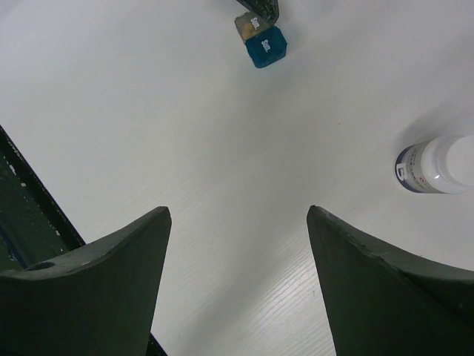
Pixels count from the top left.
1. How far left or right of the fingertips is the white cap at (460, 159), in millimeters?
right: 167 mm
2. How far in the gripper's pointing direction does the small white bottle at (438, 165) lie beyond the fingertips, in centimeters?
7.1 cm
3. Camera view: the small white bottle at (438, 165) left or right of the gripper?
right
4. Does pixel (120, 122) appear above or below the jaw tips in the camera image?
above
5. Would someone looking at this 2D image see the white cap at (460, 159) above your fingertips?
yes
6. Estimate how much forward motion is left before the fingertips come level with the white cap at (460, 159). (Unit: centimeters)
6.7 cm
